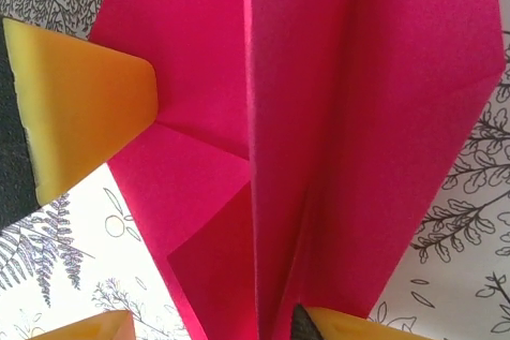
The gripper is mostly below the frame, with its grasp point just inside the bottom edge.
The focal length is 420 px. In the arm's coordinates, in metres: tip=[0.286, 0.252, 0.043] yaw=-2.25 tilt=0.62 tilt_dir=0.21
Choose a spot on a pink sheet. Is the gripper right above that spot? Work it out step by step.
Pink sheet: at (323, 46)
Where the gripper would land: (268, 283)
Error right in the picture ≈ 0.023 m
Error up in the picture ≈ 0.059 m
Picture right, in the arm's axes = (cos(yaw), sin(yaw)) = (cos(-2.25), sin(-2.25)) = (-0.628, -0.778)
Picture up, in the arm's axes = (-sin(yaw), cos(yaw)) = (0.778, -0.628)
Move = error right * picture right + error up * picture up = 0.023 * (-0.628, -0.778) + 0.059 * (0.778, -0.628) = (0.031, -0.055) m
New position = tip + move = (0.286, 0.252) + (0.031, -0.055) = (0.317, 0.197) m
Distance to move = sqrt(0.031^2 + (-0.055)^2) = 0.063 m
Lined up (within 0.02 m)? 0.063 >= 0.02, so no
